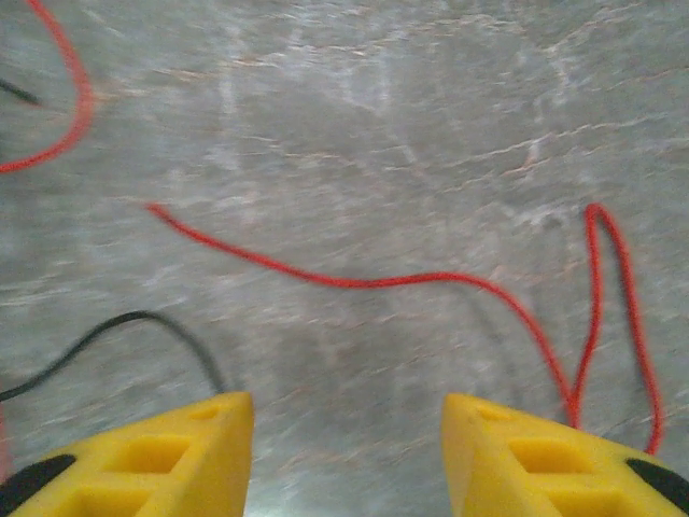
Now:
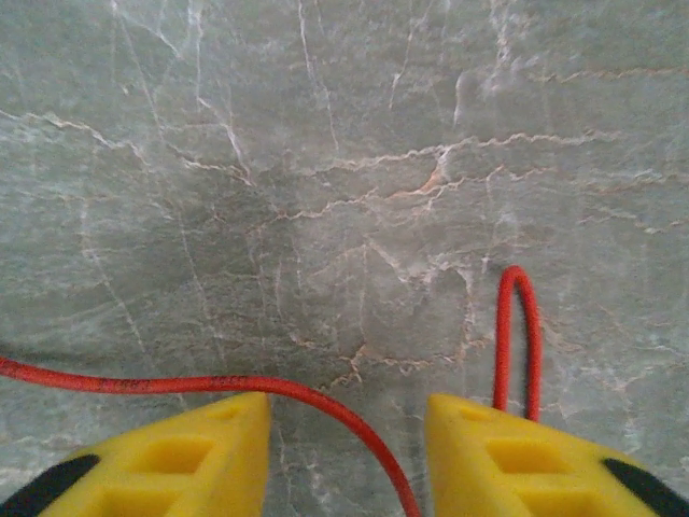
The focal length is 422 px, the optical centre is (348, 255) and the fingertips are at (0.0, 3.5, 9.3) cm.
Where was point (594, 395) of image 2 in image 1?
[686, 304]
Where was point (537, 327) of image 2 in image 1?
[625, 250]
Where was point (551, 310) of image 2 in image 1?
[635, 239]
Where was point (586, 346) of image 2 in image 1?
[672, 265]
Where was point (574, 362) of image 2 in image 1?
[664, 277]
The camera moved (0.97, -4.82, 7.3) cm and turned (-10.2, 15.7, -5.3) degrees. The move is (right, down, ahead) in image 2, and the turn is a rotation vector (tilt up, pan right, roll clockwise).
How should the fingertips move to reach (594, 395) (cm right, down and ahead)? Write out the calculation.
Same point in image 1: (686, 304)
Lens distortion: small
Without the rotation = (686, 304) rotated by (10.2, -15.7, 5.3) degrees = (523, 248)
Disparity in y = 248 - 395 = -147 px
Pixels from centre = 248 - 255 = -7 px
Depth = (focal length * move down - pixels from centre * move ahead) / disparity = (422 * (-4.82) - (-7) * 7.3) / (-147) = (-2034.04 - (-51.1)) / (-147) = -1982.94 / (-147) = 13.5 cm
Right of the camera: about 8.0 cm
Down from the camera: about 4.6 cm
From the fingertips = (right, down, depth) - fingertips = (8.0, 4.6, 13.5) - (0.0, 3.5, 9.3) = (8.0, 1.1, 4.2) cm
Would closing now pinch that exact spot? no
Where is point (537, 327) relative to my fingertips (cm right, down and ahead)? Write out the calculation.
Same point in image 1: (625, 250)
Lens distortion: small
Without the rotation = (625, 250) rotated by (10.2, -15.7, 5.3) degrees = (487, 197)
Disparity in y = 197 - 327 = -130 px
Pixels from centre = 197 - 255 = -58 px
Depth = (focal length * move down - pixels from centre * move ahead) / disparity = (422 * (-4.82) - (-58) * 7.3) / (-130) = (-2034.04 - (-423.4)) / (-130) = -1610.64 / (-130) = 12.4 cm
Right of the camera = (x - centre x) * depth / focal length = (537 - 348) * 12.4 / 422 = 5.6 cm
Down from the camera = (y - centre y) * depth / focal length = (327 - 255) * 12.4 / 422 = 2.1 cm
From the fingertips = (right, down, depth) - fingertips = (5.6, 2.1, 12.4) - (0.0, 3.5, 9.3) = (5.6, -1.4, 3.1) cm
Would closing now pinch that exact spot? no
